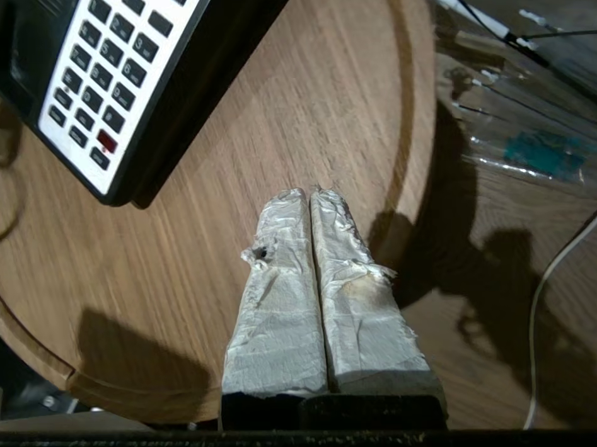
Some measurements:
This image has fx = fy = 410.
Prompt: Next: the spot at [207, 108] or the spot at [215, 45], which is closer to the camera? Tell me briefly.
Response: It looks like the spot at [215, 45] is nearer.

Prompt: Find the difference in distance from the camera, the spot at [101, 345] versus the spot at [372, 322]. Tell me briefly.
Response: by 21.0 centimetres

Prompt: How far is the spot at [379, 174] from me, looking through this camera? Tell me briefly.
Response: That's 22.0 centimetres.

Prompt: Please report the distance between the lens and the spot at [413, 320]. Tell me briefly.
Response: Somewhere near 83.0 centimetres.

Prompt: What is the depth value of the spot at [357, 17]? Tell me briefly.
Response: It's 22.0 centimetres away.

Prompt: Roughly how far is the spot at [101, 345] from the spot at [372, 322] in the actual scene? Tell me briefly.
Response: They're about 27.5 centimetres apart.

